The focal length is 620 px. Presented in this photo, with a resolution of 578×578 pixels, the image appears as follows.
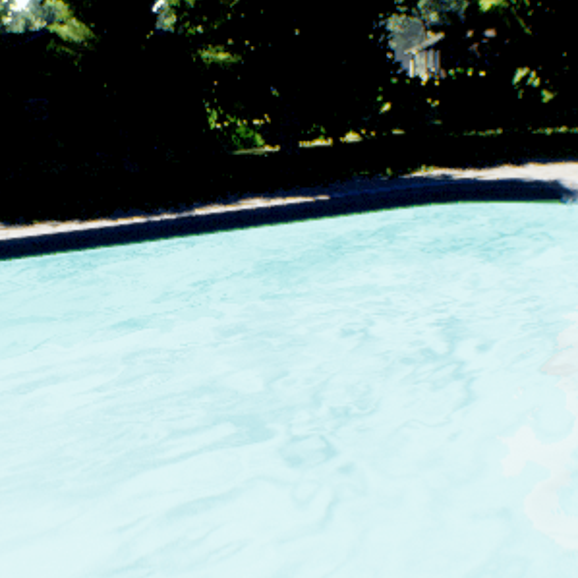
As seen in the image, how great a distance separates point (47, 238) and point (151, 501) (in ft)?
17.8

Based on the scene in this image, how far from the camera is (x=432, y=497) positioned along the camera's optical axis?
691cm

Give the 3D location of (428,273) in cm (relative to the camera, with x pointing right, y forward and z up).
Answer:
(260, 1321, 25)

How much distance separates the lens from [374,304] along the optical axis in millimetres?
12685

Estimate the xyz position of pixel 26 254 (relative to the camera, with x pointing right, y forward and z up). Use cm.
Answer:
(-461, 1020, 61)

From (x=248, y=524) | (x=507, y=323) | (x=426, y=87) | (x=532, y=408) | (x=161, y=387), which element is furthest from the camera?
(x=426, y=87)

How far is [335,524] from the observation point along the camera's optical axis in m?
6.51

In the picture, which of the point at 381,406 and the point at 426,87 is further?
the point at 426,87

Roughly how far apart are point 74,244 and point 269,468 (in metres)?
5.51

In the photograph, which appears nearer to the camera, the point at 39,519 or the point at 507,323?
the point at 39,519

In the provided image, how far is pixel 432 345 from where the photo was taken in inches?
420

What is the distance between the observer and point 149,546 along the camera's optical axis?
20.4 feet

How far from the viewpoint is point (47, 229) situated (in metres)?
10.8

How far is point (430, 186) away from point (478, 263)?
72.1 inches

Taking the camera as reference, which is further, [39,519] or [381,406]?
[381,406]

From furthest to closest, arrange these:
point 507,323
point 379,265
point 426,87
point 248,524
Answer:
1. point 426,87
2. point 379,265
3. point 507,323
4. point 248,524

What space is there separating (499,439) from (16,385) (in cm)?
755

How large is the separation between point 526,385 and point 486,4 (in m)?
9.41

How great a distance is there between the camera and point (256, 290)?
1200 centimetres

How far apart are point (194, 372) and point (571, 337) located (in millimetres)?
5847

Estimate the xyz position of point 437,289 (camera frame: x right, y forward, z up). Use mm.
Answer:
(2795, 13247, -55)

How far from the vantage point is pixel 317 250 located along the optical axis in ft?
40.2

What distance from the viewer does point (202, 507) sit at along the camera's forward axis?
6810 mm
